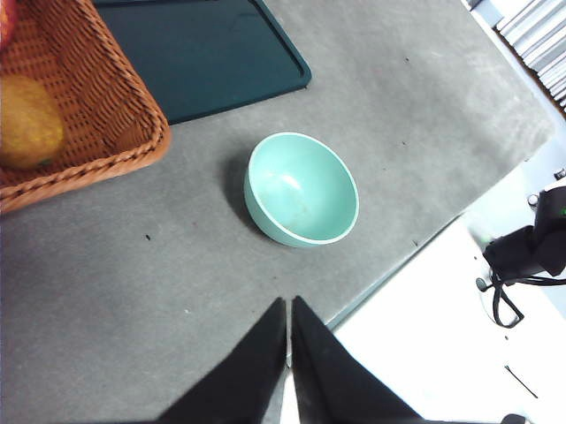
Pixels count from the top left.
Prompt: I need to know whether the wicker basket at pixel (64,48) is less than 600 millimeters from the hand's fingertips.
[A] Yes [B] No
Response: A

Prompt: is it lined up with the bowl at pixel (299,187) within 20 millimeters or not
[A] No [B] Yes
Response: A

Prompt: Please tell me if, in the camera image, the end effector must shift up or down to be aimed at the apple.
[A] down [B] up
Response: B

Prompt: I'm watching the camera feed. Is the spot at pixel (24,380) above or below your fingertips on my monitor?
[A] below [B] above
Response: A

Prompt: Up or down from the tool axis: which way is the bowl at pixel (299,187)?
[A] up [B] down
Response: B

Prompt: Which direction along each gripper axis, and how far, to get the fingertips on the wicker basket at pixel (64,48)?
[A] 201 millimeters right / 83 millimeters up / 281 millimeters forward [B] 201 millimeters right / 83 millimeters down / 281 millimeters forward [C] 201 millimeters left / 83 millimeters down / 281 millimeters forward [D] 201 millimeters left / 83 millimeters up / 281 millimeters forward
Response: D

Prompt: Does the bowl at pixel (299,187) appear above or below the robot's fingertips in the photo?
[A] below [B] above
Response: B

